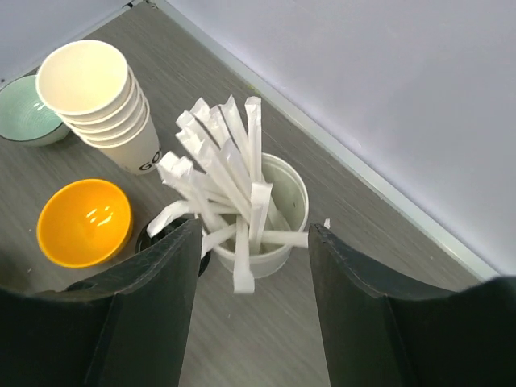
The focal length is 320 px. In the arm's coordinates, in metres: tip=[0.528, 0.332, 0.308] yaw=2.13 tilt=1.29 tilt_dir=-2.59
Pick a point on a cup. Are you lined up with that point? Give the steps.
Cup: at (83, 84)
Spot straight below the gripper: (250, 267)
Offset right in the picture ≈ -0.174 m
Offset up in the picture ≈ 0.184 m
Picture right, in the arm's axes = (cos(yaw), sin(yaw)) = (cos(2.13), sin(2.13)) = (-0.531, 0.848)
Picture up, in the arm's axes = (-sin(yaw), cos(yaw)) = (-0.848, -0.531)
Move = offset right × picture right + offset up × picture up = -0.174 × (-0.531, 0.848) + 0.184 × (-0.848, -0.531) = (-0.064, -0.245) m
Goal = tip + move = (0.528, 0.332) + (-0.064, -0.245) = (0.464, 0.087) m
Distance to move = √((-0.064)² + (-0.245)²) = 0.253 m
Lined up (within 0.02 m)? 0.253 ≥ 0.02, so no
